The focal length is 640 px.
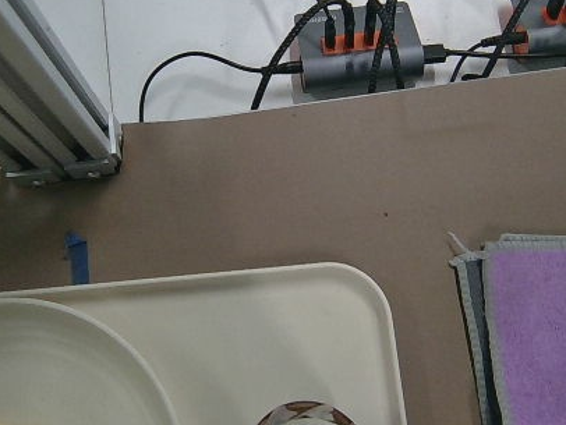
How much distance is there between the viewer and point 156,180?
39.4 cm

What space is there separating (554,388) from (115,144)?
0.278 meters

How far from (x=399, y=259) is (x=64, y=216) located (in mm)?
203

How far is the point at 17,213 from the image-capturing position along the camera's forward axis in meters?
0.387

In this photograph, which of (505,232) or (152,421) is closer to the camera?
(152,421)

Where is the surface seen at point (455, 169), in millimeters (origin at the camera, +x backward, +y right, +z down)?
(-398, 105, -27)

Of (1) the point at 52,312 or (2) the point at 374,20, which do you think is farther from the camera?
(2) the point at 374,20

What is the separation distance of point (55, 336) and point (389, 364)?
7.36 inches

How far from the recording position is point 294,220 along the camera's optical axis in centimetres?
38.9

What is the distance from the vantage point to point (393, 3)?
1.505 ft

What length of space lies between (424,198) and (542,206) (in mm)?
71

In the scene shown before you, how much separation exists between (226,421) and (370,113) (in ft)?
0.668

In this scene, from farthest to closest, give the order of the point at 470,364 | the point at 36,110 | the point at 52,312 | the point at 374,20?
the point at 374,20 → the point at 470,364 → the point at 52,312 → the point at 36,110

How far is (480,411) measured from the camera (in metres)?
0.363

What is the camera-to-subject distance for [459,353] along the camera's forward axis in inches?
14.62

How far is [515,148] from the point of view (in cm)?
40.1

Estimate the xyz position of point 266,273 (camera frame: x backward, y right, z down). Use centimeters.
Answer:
(-37.4, -0.9, 3.6)

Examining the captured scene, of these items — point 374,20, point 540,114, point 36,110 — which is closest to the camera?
point 36,110

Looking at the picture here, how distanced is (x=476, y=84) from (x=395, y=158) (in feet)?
0.239

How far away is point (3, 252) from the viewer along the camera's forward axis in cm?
38.2

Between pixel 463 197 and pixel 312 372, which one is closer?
pixel 312 372

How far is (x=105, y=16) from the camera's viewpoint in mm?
539

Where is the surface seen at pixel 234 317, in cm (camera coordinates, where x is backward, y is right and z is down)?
(-37.3, -2.8, 6.0)
